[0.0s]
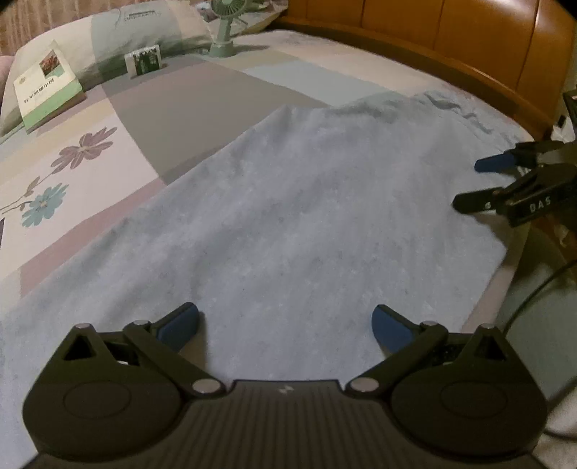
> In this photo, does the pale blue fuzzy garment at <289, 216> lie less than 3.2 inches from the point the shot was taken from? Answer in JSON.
{"answer": false}
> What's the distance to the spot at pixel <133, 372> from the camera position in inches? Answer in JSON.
{"answer_in": 2.4}
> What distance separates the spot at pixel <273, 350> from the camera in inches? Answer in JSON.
{"answer_in": 5.3}
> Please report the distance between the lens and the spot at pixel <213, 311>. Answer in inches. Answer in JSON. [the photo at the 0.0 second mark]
{"answer_in": 5.7}
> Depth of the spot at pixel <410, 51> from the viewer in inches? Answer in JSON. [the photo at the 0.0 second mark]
{"answer_in": 21.5}
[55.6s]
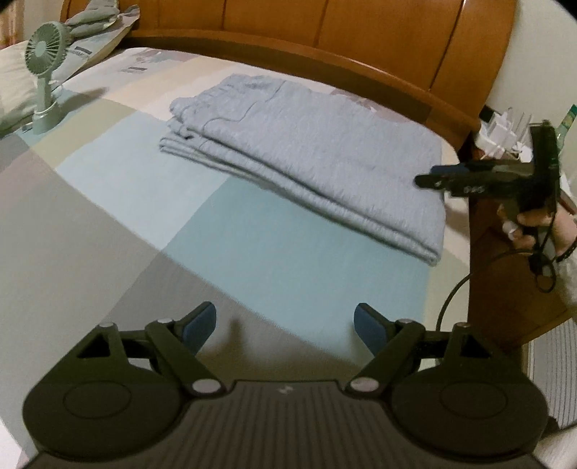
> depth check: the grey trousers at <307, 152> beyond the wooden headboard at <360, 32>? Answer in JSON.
{"answer": false}
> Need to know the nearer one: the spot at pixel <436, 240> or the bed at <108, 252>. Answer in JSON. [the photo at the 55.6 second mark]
{"answer": "bed at <108, 252>"}
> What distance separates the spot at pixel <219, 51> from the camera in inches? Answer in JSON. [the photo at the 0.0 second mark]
{"answer_in": 20.1}
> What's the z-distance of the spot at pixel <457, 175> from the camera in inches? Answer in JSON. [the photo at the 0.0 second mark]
{"answer_in": 9.2}
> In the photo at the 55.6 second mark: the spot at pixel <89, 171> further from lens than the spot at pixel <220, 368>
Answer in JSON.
{"answer": true}
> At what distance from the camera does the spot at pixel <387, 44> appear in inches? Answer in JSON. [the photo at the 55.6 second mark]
{"answer_in": 15.5}
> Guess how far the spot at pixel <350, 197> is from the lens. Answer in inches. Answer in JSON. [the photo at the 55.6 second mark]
{"answer_in": 9.6}
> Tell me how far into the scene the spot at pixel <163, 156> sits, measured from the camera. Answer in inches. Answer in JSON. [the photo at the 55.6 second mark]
{"answer_in": 11.4}
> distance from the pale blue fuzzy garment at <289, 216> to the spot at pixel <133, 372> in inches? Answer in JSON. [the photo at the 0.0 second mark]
{"answer_in": 5.9}
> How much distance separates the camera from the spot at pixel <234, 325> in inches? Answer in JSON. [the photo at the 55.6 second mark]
{"answer_in": 7.5}
